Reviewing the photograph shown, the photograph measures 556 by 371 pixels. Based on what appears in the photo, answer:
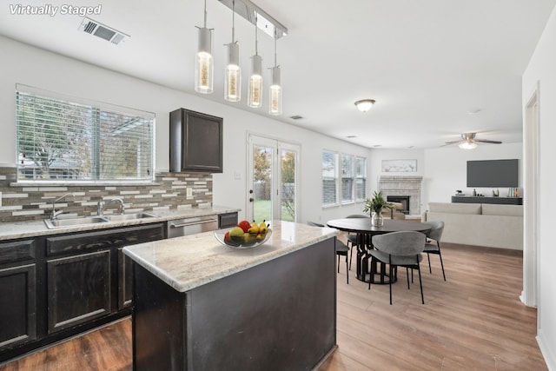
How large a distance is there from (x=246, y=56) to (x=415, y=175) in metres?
8.60

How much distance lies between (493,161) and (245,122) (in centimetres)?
822

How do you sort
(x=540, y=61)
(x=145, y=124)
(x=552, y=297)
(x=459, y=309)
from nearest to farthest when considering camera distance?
1. (x=552, y=297)
2. (x=540, y=61)
3. (x=459, y=309)
4. (x=145, y=124)

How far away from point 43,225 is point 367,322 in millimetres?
2944

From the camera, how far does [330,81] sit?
10.9ft

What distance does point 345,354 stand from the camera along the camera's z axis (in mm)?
2043

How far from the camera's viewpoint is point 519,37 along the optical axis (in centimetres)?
230

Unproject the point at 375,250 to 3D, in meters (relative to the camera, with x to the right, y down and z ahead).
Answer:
(1.21, 0.81, 3.34)

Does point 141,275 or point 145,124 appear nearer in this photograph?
point 141,275

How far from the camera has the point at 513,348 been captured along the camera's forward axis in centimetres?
210

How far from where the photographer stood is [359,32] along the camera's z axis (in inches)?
88.2

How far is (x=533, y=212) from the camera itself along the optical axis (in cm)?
265

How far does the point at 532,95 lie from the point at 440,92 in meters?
1.26

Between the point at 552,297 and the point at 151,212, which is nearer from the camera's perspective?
the point at 552,297

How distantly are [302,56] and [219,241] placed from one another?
1.98 meters

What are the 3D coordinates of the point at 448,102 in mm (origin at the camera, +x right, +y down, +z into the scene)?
(2624, -1268, 4137)

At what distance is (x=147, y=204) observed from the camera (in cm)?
327

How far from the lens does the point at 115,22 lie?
210 centimetres

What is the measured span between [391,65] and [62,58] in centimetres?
333

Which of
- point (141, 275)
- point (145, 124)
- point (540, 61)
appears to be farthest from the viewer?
point (145, 124)

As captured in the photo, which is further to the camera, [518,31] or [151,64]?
[151,64]

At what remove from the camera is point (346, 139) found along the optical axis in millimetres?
7492

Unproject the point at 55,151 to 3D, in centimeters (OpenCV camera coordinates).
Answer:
(-217, -33, 262)
